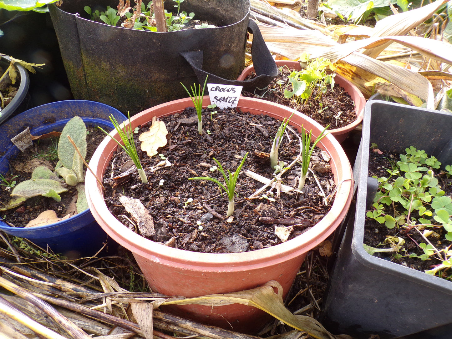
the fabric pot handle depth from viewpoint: 55.8 cm
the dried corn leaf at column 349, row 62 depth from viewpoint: 62.5 cm
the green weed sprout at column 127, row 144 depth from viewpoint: 38.1 cm
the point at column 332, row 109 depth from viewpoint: 59.2 cm
